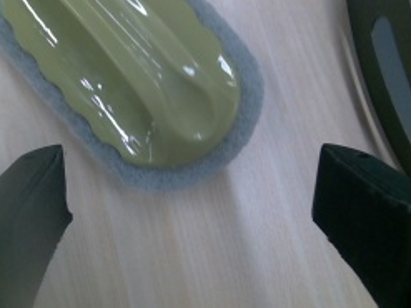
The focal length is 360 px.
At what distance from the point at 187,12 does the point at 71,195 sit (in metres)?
0.10

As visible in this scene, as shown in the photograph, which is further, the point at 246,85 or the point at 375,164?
the point at 246,85

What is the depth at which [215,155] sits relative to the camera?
0.15 meters

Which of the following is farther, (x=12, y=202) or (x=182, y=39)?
(x=182, y=39)

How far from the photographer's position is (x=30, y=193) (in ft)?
0.24

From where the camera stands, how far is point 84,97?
139 mm

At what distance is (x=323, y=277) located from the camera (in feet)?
0.59

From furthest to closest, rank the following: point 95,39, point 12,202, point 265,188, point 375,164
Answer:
point 265,188 > point 95,39 > point 375,164 > point 12,202

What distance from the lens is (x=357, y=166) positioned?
8.9 centimetres

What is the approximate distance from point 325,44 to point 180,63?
3.33 inches

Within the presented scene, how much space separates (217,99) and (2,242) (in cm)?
9.2

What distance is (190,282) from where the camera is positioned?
0.17 metres

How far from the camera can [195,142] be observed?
0.14m

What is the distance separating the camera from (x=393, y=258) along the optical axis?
78mm

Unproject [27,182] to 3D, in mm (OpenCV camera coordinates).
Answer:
(-39, 6, 75)

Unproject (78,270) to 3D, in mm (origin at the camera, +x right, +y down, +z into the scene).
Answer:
(-60, 55, 167)

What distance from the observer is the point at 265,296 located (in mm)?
177

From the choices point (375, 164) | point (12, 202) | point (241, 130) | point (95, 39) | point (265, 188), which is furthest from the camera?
point (265, 188)

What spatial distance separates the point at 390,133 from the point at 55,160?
15.5 centimetres

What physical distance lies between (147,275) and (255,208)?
0.06 meters

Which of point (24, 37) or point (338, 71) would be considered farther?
point (338, 71)

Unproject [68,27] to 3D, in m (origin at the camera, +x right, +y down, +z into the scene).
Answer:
(-0.053, -0.049, 0.133)

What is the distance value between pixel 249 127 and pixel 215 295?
0.268 feet
